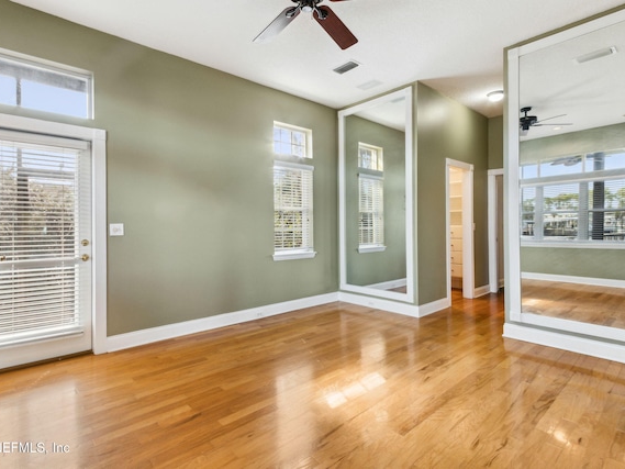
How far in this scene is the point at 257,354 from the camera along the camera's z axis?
3.20 m

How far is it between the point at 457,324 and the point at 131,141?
4364 millimetres

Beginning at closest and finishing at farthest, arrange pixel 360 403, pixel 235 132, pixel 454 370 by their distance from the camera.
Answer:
pixel 360 403 < pixel 454 370 < pixel 235 132

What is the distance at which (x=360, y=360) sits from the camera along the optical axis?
3079 millimetres

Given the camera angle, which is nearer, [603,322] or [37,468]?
[37,468]

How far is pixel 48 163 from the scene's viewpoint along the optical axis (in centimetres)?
293

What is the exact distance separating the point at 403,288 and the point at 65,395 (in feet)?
13.0

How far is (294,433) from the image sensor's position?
1963 millimetres

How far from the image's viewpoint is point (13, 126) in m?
2.70

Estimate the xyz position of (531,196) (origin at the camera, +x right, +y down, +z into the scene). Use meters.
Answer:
(2.35, -0.42, 3.65)

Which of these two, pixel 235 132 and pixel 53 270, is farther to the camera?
pixel 235 132

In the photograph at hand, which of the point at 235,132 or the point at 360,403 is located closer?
the point at 360,403

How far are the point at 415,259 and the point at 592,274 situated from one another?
5.95 ft

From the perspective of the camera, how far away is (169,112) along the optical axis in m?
3.61

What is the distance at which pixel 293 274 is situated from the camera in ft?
16.1

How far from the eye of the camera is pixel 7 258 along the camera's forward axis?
2.73m

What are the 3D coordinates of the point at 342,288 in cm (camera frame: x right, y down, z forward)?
(49, 90, 552)

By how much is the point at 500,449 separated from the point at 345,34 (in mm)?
3011

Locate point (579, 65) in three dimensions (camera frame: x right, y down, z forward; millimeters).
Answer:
(2624, -1669, 3352)

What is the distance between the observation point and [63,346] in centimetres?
301

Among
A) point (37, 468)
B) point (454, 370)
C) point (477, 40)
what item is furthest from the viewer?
point (477, 40)

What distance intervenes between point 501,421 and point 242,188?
349 cm

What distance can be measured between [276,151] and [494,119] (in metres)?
4.17
